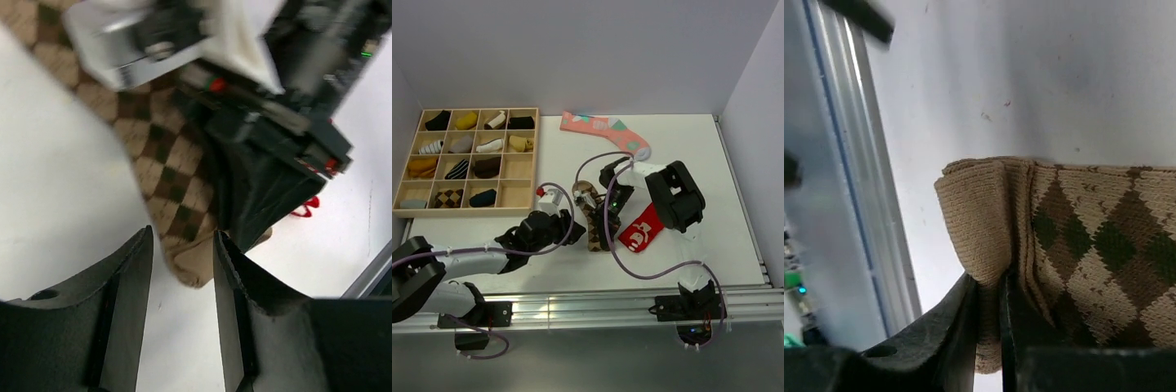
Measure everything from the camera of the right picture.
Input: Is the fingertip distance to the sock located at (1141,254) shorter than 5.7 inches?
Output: yes
